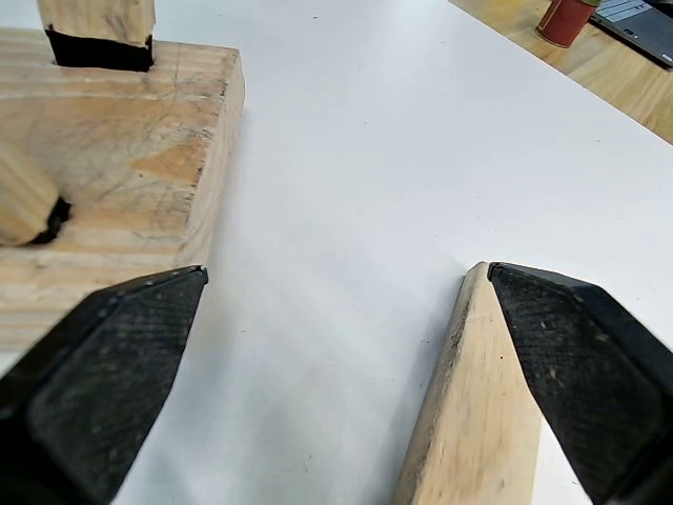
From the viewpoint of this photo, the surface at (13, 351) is 4 inches away.
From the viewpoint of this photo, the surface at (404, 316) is 6 inches away.
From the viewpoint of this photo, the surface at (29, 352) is 2 inches away.
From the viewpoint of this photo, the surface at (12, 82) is 5 inches away.
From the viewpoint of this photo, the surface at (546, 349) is 3 inches away.
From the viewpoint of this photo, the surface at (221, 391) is 5 inches away.
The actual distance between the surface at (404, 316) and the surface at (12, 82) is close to 8 inches.
